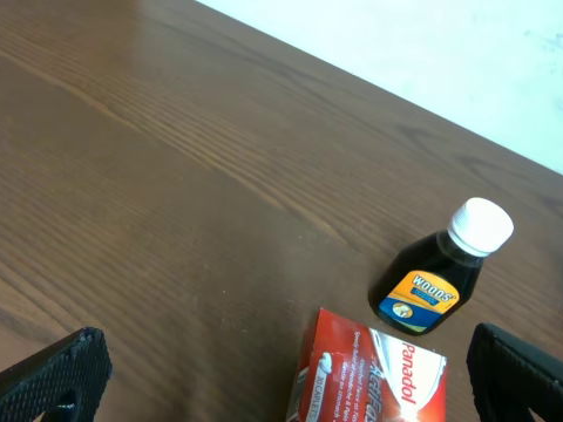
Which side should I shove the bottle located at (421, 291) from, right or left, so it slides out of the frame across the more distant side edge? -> right
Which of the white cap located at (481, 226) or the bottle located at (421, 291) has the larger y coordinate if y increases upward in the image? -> the white cap
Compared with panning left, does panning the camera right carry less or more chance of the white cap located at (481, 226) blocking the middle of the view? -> more
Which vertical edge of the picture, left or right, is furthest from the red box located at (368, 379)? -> left
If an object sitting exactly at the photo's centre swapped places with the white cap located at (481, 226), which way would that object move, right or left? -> right
